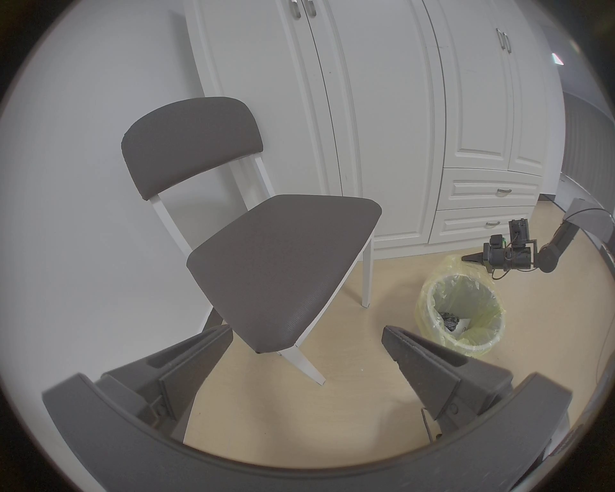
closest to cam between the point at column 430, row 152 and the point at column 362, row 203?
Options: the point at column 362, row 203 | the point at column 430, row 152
the point at column 362, row 203
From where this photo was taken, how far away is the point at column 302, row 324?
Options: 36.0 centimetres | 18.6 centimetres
18.6 centimetres
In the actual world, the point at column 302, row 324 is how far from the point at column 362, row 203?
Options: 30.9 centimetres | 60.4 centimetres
30.9 centimetres
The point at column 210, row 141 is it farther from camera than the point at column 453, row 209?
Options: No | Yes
No
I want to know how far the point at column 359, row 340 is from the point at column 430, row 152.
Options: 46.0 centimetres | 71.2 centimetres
71.2 centimetres
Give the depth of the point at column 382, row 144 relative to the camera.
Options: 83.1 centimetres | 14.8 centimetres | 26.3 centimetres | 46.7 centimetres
46.7 centimetres
